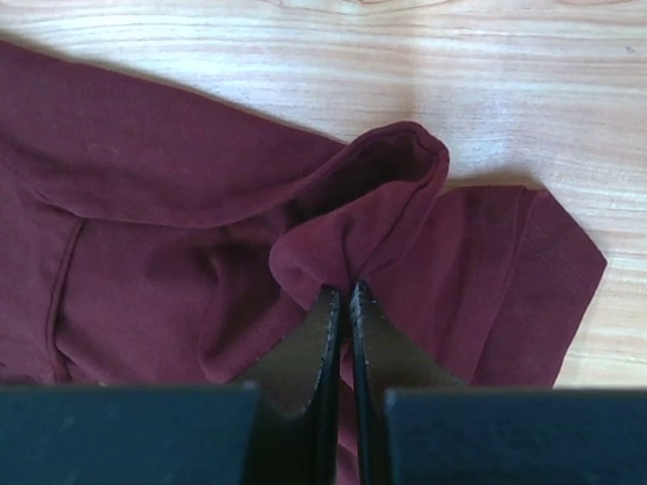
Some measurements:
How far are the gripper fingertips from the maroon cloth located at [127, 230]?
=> 14.8 cm in a straight line.
